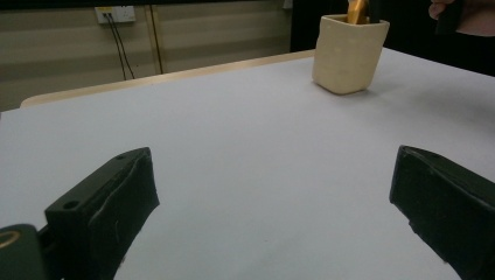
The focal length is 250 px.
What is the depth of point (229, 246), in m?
0.191
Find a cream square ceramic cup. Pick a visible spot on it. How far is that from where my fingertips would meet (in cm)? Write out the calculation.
Where the fingertips would meet: pixel (269, 157), depth ≈ 11.4 cm
Cream square ceramic cup: pixel (349, 44), depth ≈ 36.5 cm
Forward = object depth − fingertip depth = 36.5 − 11.4 = 25.1 cm
Right of the fingertips ≈ 13.8 cm
Down from the fingertips ≈ -14.6 cm
Total distance = √(forward² + right² + down²) = √(25.1² + 13.8² + (-14.6)²) = 32.1 cm
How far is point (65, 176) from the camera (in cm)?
24.7
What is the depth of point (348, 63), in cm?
38.0
